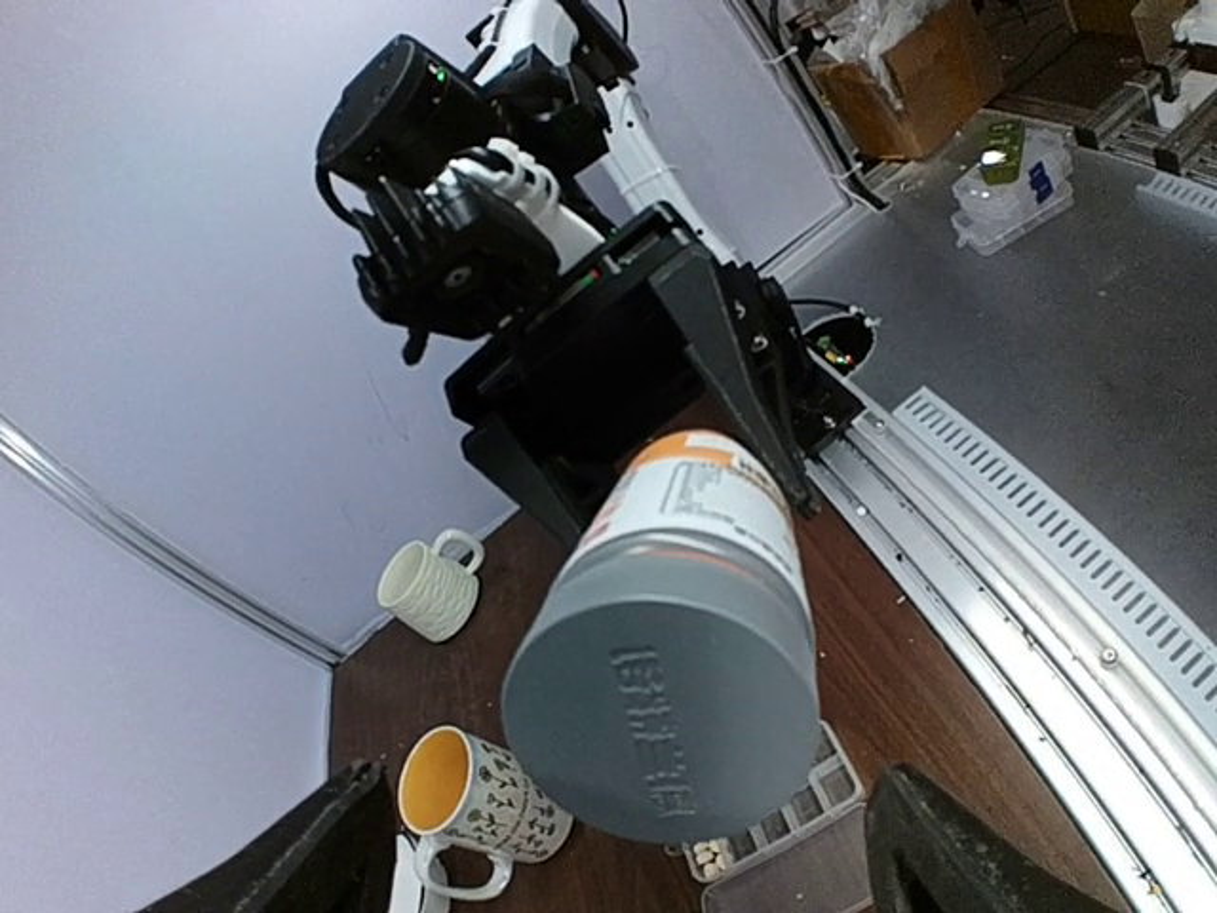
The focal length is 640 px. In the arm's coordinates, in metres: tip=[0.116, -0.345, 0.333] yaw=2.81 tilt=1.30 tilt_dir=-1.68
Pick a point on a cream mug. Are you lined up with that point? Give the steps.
Cream mug: at (491, 803)
Going straight down, the gripper lands at: (648, 812)
Error right in the picture ≈ -0.293 m
Error up in the picture ≈ 0.099 m
Picture right, in the arm's axes = (cos(yaw), sin(yaw)) = (cos(2.81), sin(2.81)) = (-0.946, 0.326)
Picture up, in the arm's axes = (-sin(yaw), cos(yaw)) = (-0.326, -0.946)
Move = error right × picture right + error up × picture up = -0.293 × (-0.946, 0.326) + 0.099 × (-0.326, -0.946) = (0.245, -0.189) m
Target = tip + move = (0.116, -0.345) + (0.245, -0.189) = (0.361, -0.534) m
Length of the move = √(0.245² + (-0.189)²) = 0.309 m
Lined up (within 0.02 m)? 0.309 ≥ 0.02, so no
